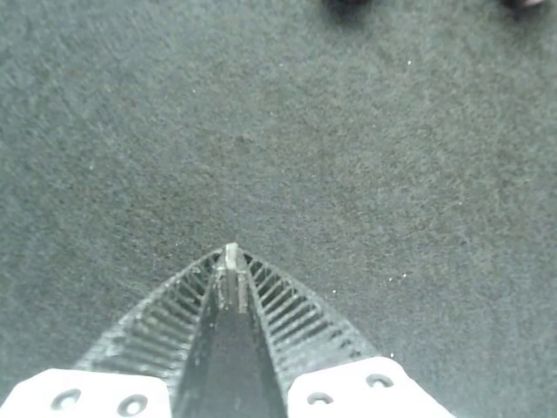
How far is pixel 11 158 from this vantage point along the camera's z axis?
0.481ft

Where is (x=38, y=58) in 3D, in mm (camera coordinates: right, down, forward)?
(-90, -57, 147)

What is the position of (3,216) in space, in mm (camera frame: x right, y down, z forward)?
(-103, 2, 147)

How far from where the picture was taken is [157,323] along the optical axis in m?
0.097

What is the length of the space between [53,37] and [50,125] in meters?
0.033

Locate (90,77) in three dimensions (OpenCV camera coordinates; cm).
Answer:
(-7.0, -4.9, 14.6)

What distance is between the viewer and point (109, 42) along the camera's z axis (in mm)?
146

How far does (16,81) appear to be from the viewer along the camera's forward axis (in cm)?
14.7

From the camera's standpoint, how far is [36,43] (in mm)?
147

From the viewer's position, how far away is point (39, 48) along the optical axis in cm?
14.7

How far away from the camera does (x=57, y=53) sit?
0.481 ft

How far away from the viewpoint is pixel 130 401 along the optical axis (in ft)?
0.240

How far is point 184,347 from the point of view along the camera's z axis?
92mm
